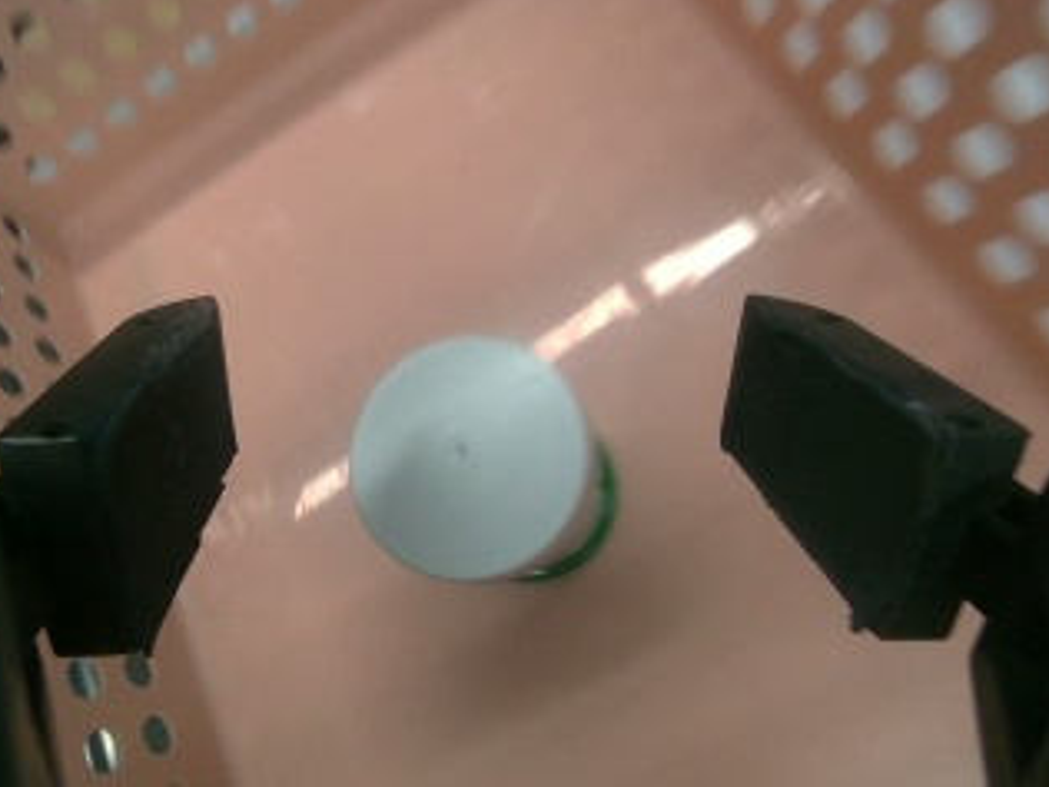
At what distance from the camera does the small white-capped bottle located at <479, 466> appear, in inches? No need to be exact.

4 in

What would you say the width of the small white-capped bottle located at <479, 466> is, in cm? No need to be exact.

4 cm

